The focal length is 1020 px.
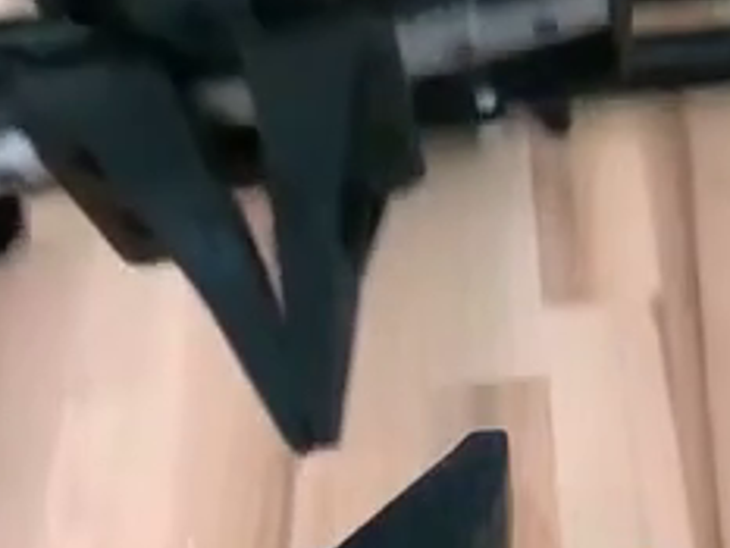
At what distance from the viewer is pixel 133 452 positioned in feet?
1.305

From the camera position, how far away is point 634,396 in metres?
0.360

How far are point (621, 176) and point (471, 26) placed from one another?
20.5 cm

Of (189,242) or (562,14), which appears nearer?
(189,242)

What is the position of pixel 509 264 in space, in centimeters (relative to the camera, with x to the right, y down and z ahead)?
(5.9, -0.4, 40.4)

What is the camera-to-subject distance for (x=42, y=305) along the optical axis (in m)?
0.446

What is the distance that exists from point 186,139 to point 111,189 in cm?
1.8

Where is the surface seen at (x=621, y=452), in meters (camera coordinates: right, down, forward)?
(0.091, 0.063, 0.350)

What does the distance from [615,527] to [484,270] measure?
11.8 cm

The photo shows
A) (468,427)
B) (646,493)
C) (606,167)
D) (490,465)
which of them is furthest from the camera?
(606,167)

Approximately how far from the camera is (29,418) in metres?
0.417

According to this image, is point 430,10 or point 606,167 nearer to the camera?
point 430,10

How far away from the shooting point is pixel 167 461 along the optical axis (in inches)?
15.41

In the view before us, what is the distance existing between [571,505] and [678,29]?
8.79 inches

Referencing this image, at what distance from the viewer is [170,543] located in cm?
37.4

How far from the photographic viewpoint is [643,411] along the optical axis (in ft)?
1.167

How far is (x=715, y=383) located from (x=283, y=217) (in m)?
0.218

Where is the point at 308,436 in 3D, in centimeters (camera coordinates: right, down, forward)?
(-0.9, 2.9, 18.5)

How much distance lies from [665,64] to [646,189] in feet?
0.205

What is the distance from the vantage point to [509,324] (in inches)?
15.30

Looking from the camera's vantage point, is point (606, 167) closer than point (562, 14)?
No

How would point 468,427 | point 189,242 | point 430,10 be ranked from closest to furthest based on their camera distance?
point 189,242
point 430,10
point 468,427

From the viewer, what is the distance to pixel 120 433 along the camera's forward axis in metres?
0.403
